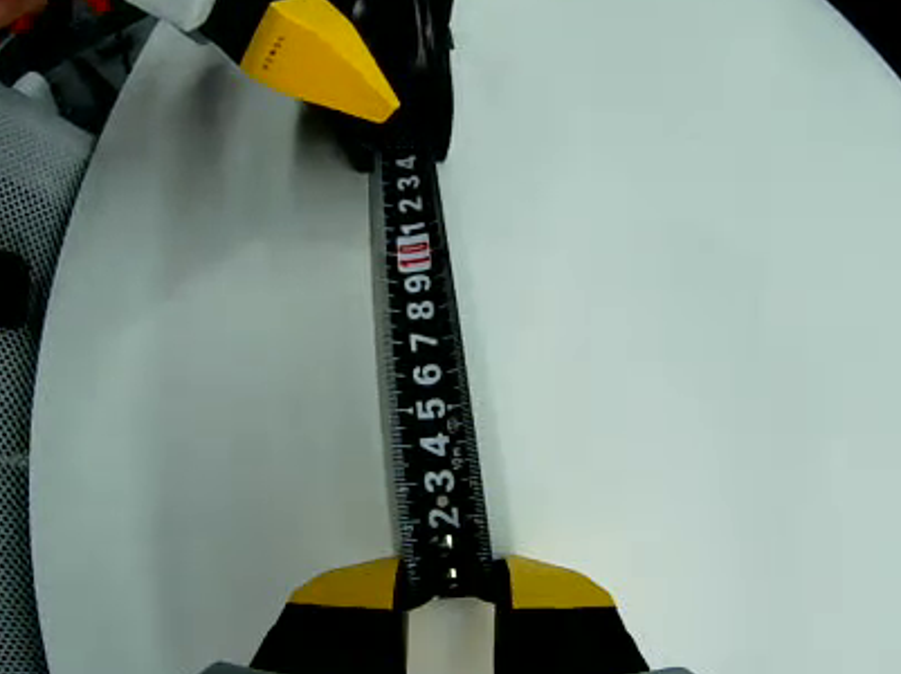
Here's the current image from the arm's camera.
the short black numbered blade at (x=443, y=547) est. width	1 inch
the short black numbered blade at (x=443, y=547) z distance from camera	4 inches
